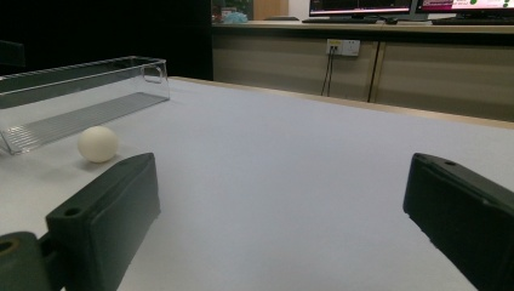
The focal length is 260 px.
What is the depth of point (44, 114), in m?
0.330
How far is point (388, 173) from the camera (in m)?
0.270
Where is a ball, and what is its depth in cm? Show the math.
Pixel: (97, 143)
Edges: (98, 126), (98, 161)
Size in pixels = 161 − 126 = 35 px
True size ≈ 3.9 cm
Depth = focal length × true size / size in pixels = 260 × 3.9 / 35 = 29.0 cm
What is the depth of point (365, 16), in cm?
170.2
